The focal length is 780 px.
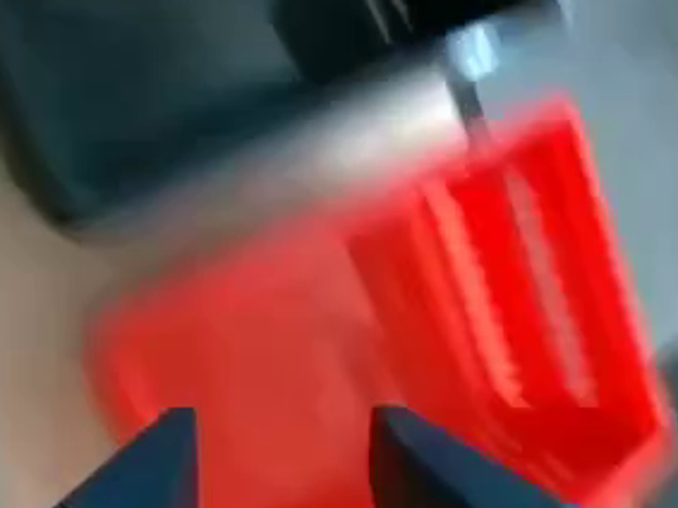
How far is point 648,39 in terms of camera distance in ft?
8.032

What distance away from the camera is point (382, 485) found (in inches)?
3.98

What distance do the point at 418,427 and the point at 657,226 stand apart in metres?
2.476

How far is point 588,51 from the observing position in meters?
2.266

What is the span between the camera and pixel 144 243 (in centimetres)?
28.1

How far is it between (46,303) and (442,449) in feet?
0.645

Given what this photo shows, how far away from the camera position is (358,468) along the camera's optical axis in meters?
0.324

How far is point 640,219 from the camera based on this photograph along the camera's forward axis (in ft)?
7.731

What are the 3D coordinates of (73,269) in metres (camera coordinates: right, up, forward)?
(-0.092, -0.005, 0.261)

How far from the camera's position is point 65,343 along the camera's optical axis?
0.258 metres

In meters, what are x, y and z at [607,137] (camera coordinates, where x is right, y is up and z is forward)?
(0.724, 0.312, 2.289)

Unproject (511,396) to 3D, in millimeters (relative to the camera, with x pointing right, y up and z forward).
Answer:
(76, -64, 359)

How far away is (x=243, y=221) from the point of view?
309 millimetres

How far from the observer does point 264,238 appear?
315 millimetres
